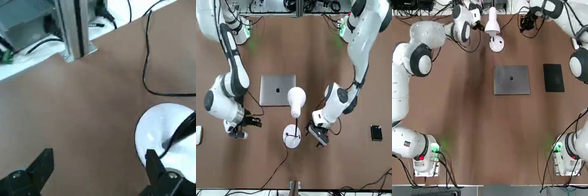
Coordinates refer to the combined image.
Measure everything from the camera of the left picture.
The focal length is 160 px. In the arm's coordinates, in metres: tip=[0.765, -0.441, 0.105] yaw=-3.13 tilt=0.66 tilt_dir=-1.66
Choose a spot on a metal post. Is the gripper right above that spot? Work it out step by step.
Metal post: at (74, 29)
Where the gripper would land: (99, 166)
Gap right in the picture: about -0.054 m
Gap up in the picture: about 0.209 m
Picture right, in the arm's axes = (cos(yaw), sin(yaw)) = (cos(-3.13), sin(-3.13)) = (-1.000, -0.012)
Picture up, in the arm's axes = (-sin(yaw), cos(yaw)) = (0.012, -1.000)
Move = gap right * picture right + gap up * picture up = -0.054 * (-1.000, -0.012) + 0.209 * (0.012, -1.000) = (0.057, -0.208) m
Target = tip + move = (0.765, -0.441) + (0.057, -0.208) = (0.822, -0.649) m
Distance to move = sqrt(0.057^2 + (-0.208)^2) = 0.216 m
Lined up (within 0.02 m)? 0.216 >= 0.02, so no
